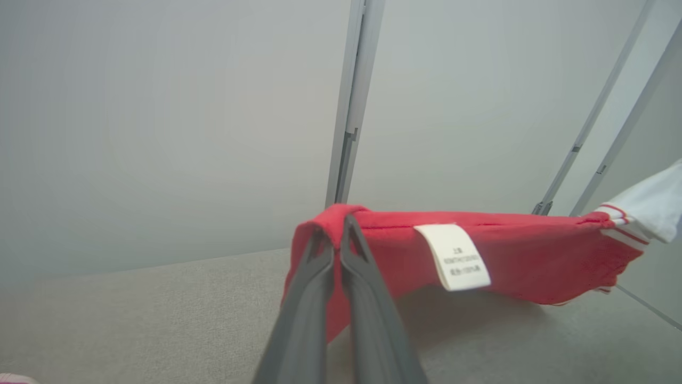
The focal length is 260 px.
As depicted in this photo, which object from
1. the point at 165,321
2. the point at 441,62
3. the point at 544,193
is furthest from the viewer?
the point at 544,193

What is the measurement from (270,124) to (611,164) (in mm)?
1175

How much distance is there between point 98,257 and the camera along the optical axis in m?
0.54

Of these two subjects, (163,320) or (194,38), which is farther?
(194,38)

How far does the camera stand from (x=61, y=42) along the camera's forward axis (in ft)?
1.20

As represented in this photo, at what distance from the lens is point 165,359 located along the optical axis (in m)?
0.24

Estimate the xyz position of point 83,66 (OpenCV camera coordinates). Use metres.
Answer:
(-0.403, -0.215, 0.391)

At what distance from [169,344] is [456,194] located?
0.88 m

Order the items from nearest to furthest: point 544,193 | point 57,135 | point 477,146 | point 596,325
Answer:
point 596,325 → point 57,135 → point 477,146 → point 544,193

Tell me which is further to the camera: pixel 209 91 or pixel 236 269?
pixel 209 91

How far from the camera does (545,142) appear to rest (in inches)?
36.67

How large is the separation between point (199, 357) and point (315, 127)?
1.571 ft

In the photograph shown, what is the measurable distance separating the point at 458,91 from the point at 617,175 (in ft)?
2.36

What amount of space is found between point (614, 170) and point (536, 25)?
0.62 meters

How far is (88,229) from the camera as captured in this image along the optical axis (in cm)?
50.7

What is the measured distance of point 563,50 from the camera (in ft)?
2.45

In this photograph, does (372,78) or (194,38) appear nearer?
(194,38)

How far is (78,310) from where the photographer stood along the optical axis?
27.5 centimetres

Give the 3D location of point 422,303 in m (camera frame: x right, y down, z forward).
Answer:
(0.107, 0.131, 0.341)

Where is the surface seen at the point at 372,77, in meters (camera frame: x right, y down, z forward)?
(0.073, -0.286, 0.593)

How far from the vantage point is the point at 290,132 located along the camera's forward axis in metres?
0.58

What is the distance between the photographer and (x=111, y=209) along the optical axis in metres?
0.51

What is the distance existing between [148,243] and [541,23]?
44.26 inches
